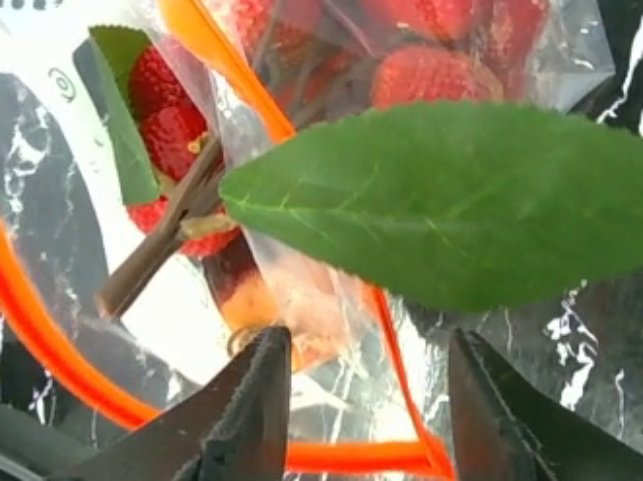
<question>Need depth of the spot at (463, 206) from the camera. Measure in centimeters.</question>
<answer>12.8 cm.</answer>
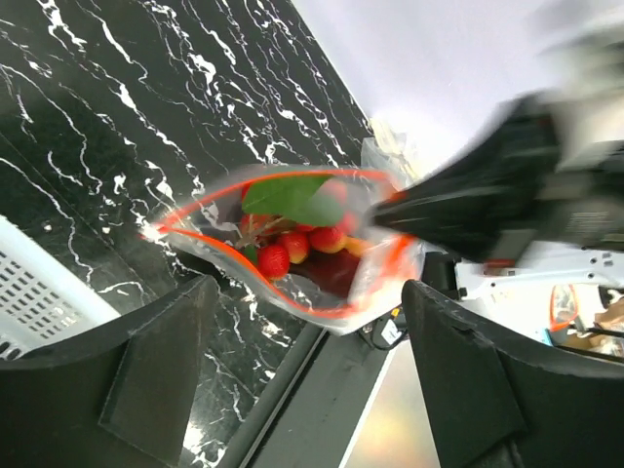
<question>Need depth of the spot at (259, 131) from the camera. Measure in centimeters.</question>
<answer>54.2 cm.</answer>
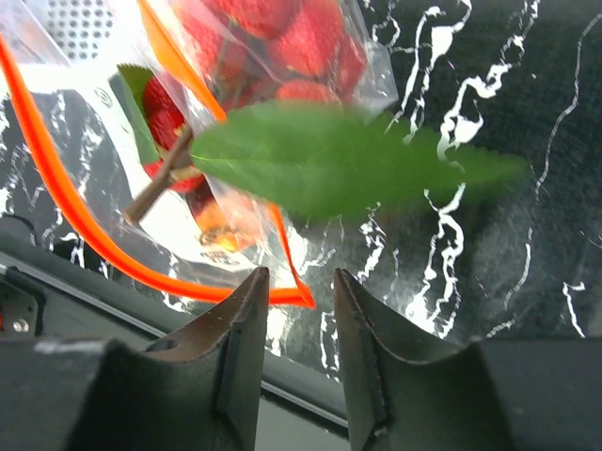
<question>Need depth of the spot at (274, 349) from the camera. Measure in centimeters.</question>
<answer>30.0 cm.</answer>
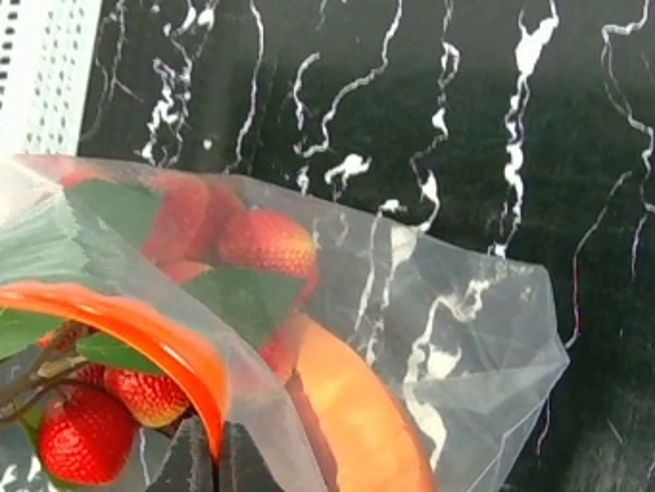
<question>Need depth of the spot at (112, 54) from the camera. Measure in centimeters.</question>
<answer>44.4 cm.</answer>
